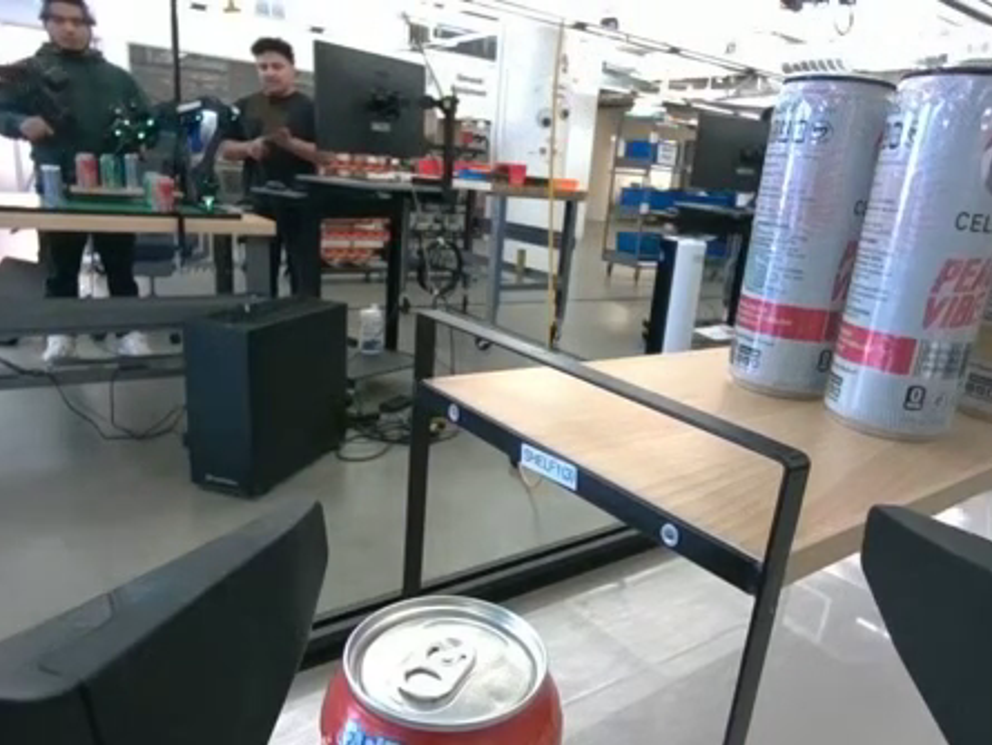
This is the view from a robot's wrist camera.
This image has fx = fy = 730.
### how much do we translate the arm in the plane perpendicular to the gripper's axis to target the red Fanta can
A: 3.3 centimetres to the left and 7.3 centimetres up
B: 3.3 centimetres to the right and 7.3 centimetres up
C: 3.3 centimetres to the right and 7.3 centimetres down
D: 3.3 centimetres to the left and 7.3 centimetres down
D

### How far forward along the gripper's axis does the red Fanta can sit relative to the gripper's fingertips?
A: 4.5 centimetres
B: 8.1 centimetres
A

